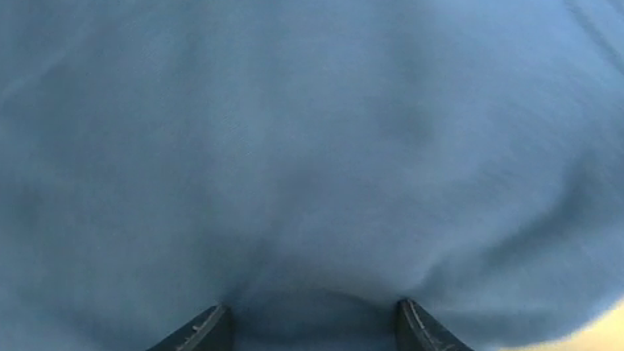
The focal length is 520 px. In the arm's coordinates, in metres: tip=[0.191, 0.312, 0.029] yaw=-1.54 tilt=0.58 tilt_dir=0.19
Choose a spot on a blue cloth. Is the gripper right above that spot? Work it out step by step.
Blue cloth: at (306, 128)
Where the gripper would land: (314, 312)
Gap right in the image ≈ 0.000 m
Gap up in the image ≈ 0.053 m
Image right, in the arm's axes = (cos(yaw), sin(yaw)) = (cos(-1.54), sin(-1.54)) = (0.031, -1.000)
Image up, in the arm's axes = (-sin(yaw), cos(yaw)) = (1.000, 0.031)
Move = gap right × image right + gap up × image up = 0.000 × (0.031, -1.000) + 0.053 × (1.000, 0.031) = (0.053, 0.002) m
New position = tip + move = (0.191, 0.312) + (0.053, 0.002) = (0.244, 0.314) m
Length of the move = √(0.053² + 0.002²) = 0.053 m
Lined up (within 0.02 m)? 0.053 ≥ 0.02, so no
